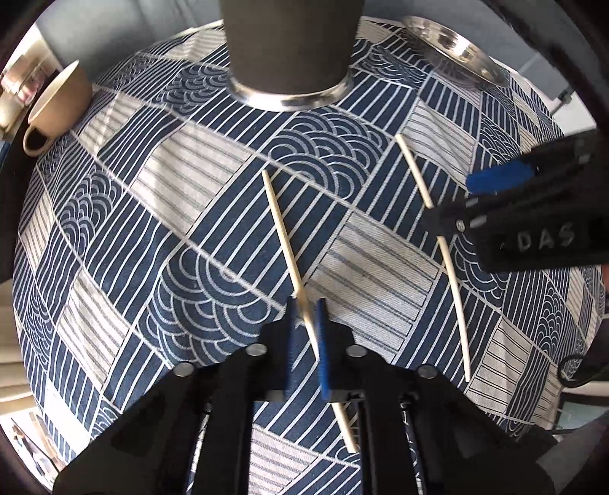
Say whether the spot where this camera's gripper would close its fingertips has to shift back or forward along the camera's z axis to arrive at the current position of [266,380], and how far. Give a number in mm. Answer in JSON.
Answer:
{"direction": "back", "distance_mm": 62}

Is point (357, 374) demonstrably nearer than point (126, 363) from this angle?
Yes

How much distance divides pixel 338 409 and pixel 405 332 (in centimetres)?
6.2

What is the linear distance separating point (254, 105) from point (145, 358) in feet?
0.658

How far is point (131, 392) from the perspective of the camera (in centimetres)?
10.5

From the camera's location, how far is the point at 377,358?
0.233 ft

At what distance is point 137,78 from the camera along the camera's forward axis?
17.1 centimetres

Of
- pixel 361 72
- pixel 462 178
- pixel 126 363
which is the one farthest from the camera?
pixel 361 72

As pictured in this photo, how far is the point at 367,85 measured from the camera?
0.572ft

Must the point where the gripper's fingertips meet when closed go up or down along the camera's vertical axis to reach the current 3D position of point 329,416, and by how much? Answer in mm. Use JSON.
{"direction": "down", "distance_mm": 65}

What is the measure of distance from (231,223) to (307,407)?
0.119 meters

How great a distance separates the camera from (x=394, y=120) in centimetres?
16.4

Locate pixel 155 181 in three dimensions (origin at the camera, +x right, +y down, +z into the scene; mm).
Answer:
(-107, -48, 140)

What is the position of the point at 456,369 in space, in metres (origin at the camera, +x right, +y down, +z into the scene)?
(0.106, 0.085, 0.122)

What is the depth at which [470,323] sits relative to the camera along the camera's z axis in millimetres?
129

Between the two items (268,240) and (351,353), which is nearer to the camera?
(351,353)

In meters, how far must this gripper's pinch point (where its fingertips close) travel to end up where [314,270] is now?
0.023

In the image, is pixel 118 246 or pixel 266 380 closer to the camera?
pixel 266 380

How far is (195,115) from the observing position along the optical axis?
0.156 meters

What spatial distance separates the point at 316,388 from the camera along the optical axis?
0.117 meters

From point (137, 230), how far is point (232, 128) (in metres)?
0.101

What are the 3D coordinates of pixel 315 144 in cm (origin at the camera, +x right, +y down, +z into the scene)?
(0.8, -7.3, 15.3)

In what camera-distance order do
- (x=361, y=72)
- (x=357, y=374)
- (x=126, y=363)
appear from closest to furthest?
1. (x=357, y=374)
2. (x=126, y=363)
3. (x=361, y=72)

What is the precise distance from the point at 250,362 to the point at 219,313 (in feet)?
0.201

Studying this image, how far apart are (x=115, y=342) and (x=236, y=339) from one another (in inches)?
3.65

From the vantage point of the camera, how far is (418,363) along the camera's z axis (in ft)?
0.403

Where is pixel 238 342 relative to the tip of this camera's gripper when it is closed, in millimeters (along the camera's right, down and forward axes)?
(-36, 18, -10)
